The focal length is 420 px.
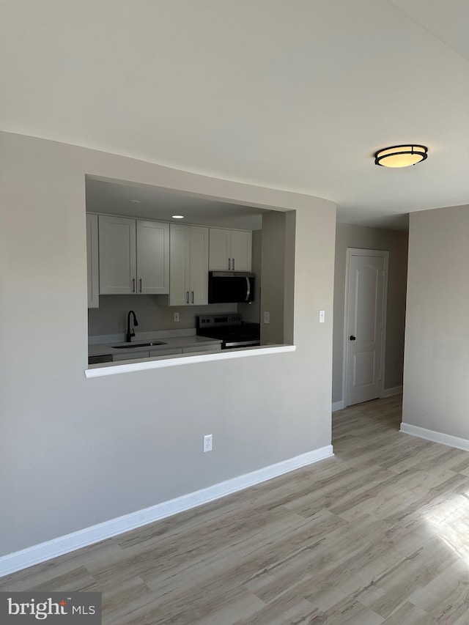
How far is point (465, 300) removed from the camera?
13.3 ft

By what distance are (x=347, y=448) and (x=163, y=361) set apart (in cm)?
229

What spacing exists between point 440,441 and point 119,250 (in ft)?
12.6

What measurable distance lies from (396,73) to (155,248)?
3.56m

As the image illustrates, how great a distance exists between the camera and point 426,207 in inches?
164

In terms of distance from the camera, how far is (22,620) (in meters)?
1.97

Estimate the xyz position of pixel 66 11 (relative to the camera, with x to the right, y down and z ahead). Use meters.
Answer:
(-0.47, -0.85, 1.19)

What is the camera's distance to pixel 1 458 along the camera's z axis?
7.30 feet

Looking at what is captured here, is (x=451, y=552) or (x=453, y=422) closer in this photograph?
(x=451, y=552)

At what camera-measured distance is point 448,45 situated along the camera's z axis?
130cm

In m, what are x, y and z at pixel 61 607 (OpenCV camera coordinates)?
(-0.85, 1.44, 2.07)

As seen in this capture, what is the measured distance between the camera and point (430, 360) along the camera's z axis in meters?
4.34

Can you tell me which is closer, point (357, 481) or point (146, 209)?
point (357, 481)

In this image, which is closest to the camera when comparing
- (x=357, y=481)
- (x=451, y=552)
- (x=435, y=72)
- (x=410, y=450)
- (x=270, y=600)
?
(x=435, y=72)

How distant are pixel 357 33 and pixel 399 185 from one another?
2.13 m

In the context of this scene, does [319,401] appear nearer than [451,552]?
No

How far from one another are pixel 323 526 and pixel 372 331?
3345 mm

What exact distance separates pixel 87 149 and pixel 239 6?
1513 millimetres

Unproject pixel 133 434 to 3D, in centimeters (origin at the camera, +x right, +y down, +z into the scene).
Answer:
(-65, 78, 271)

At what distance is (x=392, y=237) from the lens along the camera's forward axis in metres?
5.79

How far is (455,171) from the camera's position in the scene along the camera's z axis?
111 inches

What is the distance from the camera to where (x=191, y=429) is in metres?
3.01

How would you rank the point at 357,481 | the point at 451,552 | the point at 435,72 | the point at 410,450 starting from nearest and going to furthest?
the point at 435,72
the point at 451,552
the point at 357,481
the point at 410,450
